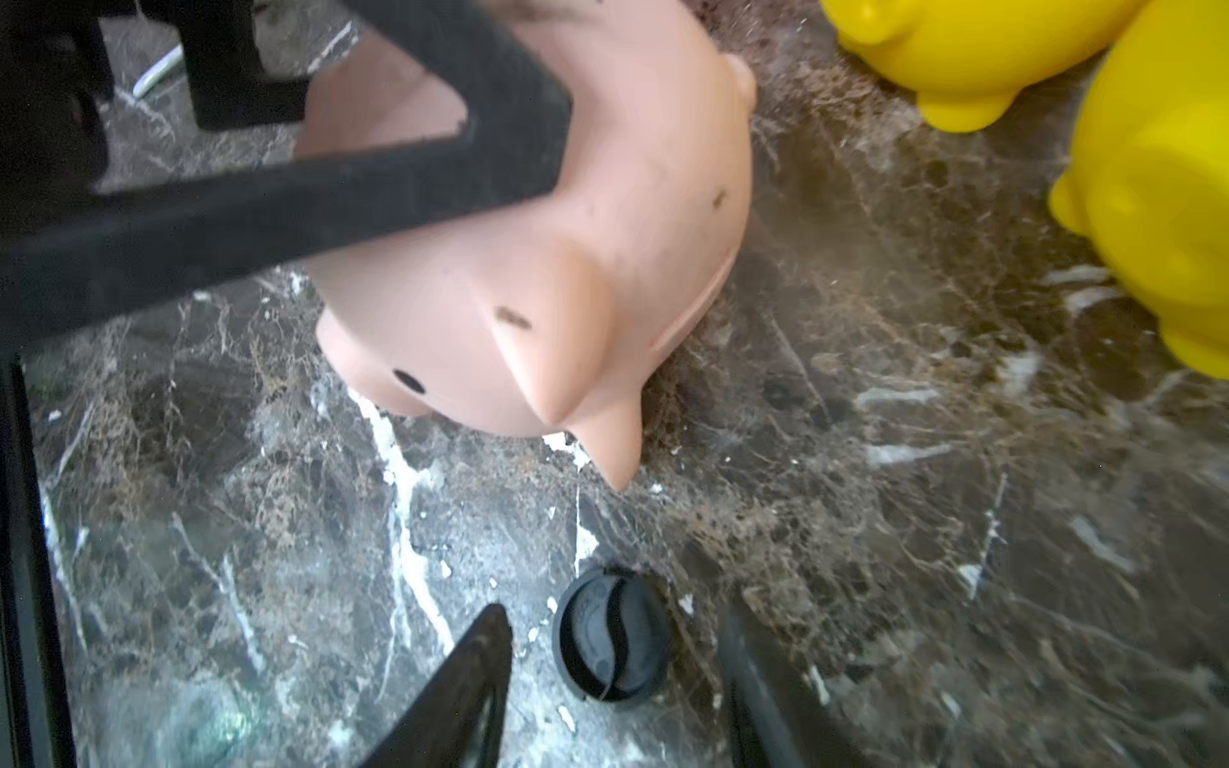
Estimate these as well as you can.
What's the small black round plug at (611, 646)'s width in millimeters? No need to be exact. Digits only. 37
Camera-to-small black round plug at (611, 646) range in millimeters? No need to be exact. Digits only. 132
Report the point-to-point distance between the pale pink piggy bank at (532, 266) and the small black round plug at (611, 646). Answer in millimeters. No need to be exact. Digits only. 112
